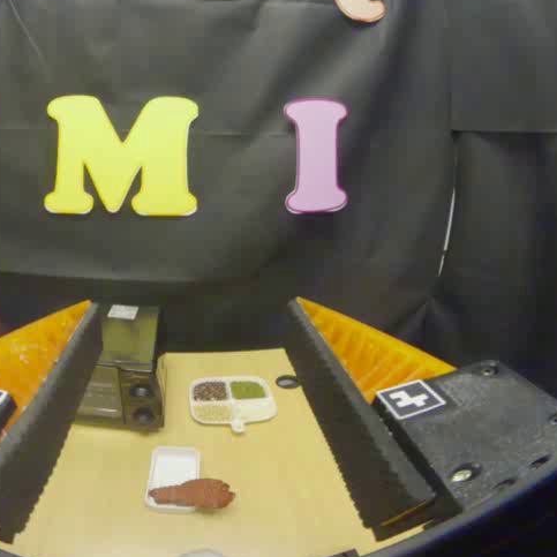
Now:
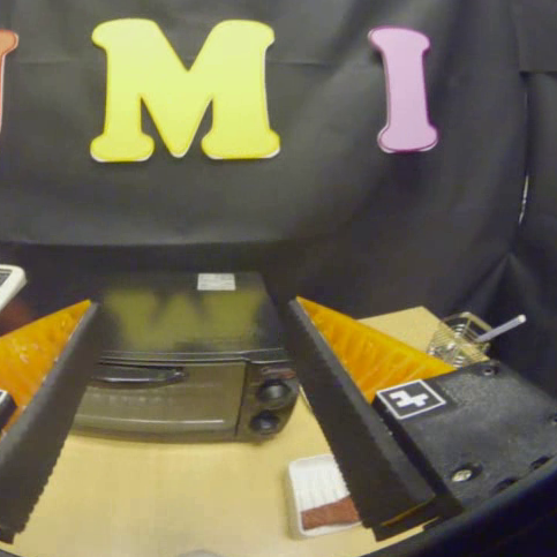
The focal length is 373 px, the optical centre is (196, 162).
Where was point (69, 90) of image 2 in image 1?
[29, 153]
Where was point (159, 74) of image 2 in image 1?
[99, 144]
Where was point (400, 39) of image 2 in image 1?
[316, 111]
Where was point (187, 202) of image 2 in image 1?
[120, 247]
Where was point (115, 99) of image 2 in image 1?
[64, 163]
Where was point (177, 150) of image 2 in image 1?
[111, 207]
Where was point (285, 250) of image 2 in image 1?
[201, 290]
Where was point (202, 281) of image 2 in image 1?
[113, 311]
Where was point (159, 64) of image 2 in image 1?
[99, 135]
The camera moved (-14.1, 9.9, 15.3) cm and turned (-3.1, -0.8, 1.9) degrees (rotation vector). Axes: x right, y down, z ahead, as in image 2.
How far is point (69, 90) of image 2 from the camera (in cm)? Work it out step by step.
Same point in image 1: (29, 153)
Lens distortion: too large to triangulate
Estimated depth ≈ 65.1 cm
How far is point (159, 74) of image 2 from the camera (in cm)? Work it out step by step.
Same point in image 1: (99, 144)
Lens distortion: too large to triangulate
Estimated depth ≈ 66.9 cm
